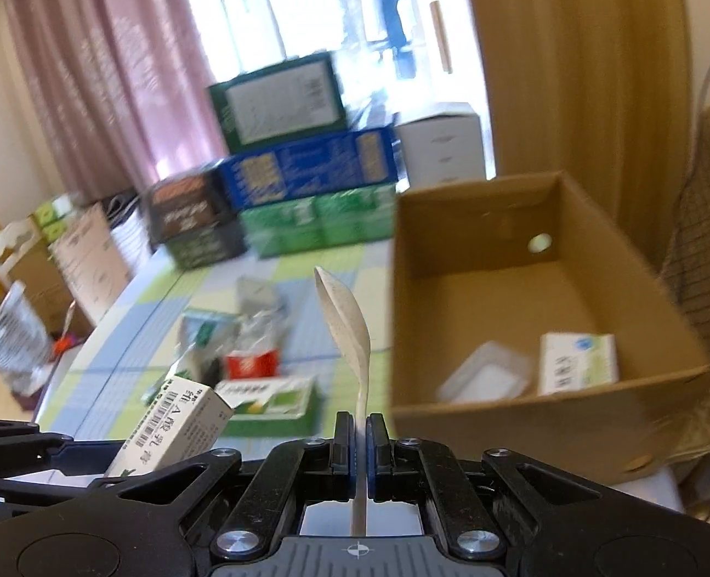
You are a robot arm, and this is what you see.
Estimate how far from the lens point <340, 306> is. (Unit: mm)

151 mm.

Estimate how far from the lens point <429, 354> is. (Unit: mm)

426 mm.

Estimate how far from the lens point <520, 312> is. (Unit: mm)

448 mm.

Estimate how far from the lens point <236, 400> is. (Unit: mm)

397 mm.

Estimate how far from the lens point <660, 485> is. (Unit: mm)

234 mm.

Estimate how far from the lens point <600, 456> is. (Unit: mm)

227 mm.

